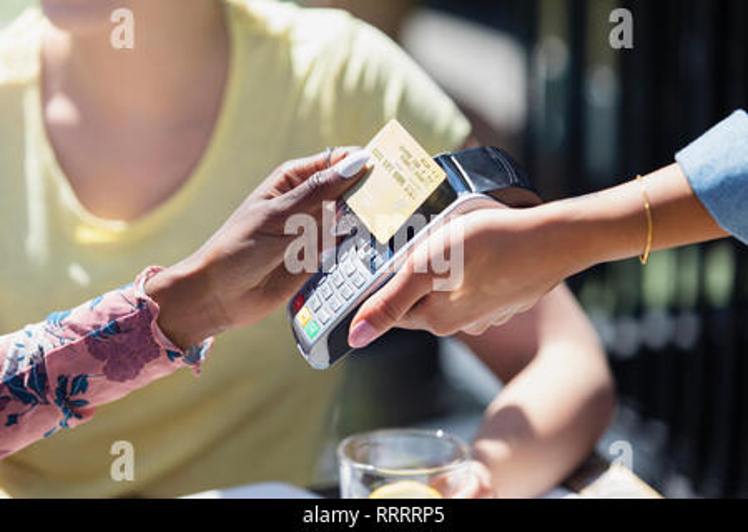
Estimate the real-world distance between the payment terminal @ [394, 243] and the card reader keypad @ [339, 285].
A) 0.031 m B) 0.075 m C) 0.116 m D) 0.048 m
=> D) 0.048 m
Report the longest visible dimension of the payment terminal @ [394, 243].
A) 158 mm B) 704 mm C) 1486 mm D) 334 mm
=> A) 158 mm
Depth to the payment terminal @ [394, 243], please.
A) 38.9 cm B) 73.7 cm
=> B) 73.7 cm
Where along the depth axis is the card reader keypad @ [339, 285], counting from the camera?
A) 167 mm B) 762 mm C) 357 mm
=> B) 762 mm
